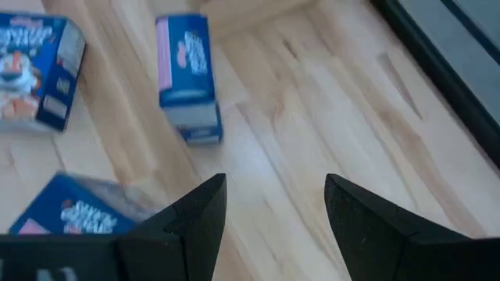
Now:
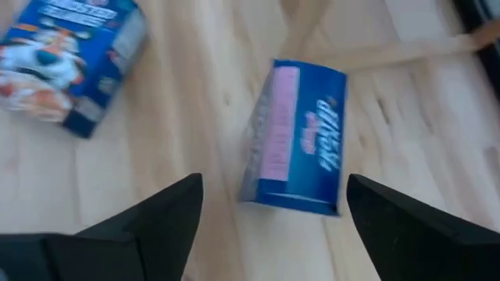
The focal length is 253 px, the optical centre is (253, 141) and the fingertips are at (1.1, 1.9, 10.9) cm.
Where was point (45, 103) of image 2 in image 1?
[19, 106]
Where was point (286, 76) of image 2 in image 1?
[162, 28]
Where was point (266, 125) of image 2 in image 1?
[158, 61]
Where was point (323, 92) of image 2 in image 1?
[187, 28]
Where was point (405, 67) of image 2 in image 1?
[300, 11]
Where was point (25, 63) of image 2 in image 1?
out of view
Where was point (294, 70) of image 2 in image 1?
[166, 22]
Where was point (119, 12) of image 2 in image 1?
[54, 28]
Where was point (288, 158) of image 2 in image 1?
[171, 72]
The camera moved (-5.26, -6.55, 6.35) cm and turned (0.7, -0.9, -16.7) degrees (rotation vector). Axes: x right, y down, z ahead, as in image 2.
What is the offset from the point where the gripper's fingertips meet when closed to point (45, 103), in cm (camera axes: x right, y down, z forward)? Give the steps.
Match in image 1: (19, 106)
Lens distortion: small
With the camera's turn undone = (19, 106) rotated by (-0.7, 0.9, 16.7) degrees = (46, 46)
Disparity in y = 46 - 103 = -57 px
Pixels from centre = 46 - 141 = -95 px
Depth = (focal length * move down - pixels from centre * move ahead) / disparity = (253 * (-6.55) - (-95) * 6.35) / (-57) = (-1657.15 - (-603.25)) / (-57) = -1053.9 / (-57) = 18.5 cm
Right of the camera: about -15.4 cm
Down from the camera: about -2.9 cm
Offset = (right, down, depth) - fingertips = (-15.4, -2.9, 18.5) - (1.1, 1.9, 10.9) = (-16.5, -4.8, 7.6) cm
Is that point where the fingertips would close? no
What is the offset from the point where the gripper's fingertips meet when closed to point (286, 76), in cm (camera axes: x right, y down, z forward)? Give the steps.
Match in image 1: (162, 28)
Lens distortion: small
With the camera's turn undone = (162, 28) rotated by (-0.7, 0.9, 16.7) degrees = (202, 12)
Disparity in x = 202 - 286 = -84 px
Pixels from centre = 202 - 253 = -51 px
Depth = (focal length * move right - pixels from centre * move ahead) / disparity = (253 * (-5.26) - (-51) * 6.35) / (-84) = (-1330.78 - (-323.85)) / (-84) = -1006.93 / (-84) = 12.0 cm
Right of the camera = (x - centre x) * depth / focal length = (286 - 253) * 12.0 / 253 = 1.6 cm
Down from the camera = (y - centre y) * depth / focal length = (76 - 141) * 12.0 / 253 = -3.1 cm
Offset = (right, down, depth) - fingertips = (1.6, -3.1, 12.0) - (1.1, 1.9, 10.9) = (0.5, -5.0, 1.1) cm
Is that point where the fingertips would close? no
